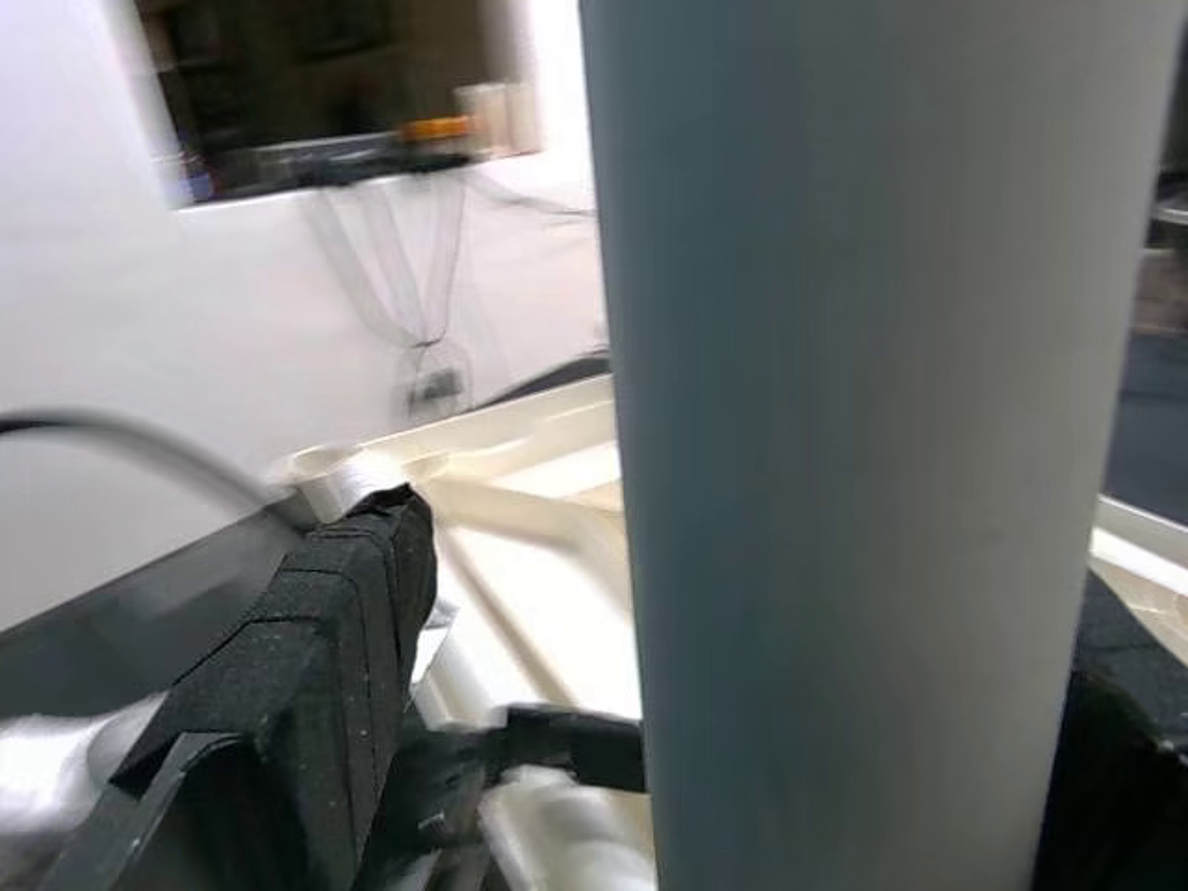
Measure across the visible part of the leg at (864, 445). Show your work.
Actual span ≈ 3.4 cm
Endpoints: (620, 445), (1107, 445)
Span in the image = 1107 - 620 = 487 px
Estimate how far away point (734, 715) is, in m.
0.060
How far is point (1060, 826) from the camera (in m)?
0.065
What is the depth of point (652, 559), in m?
0.061
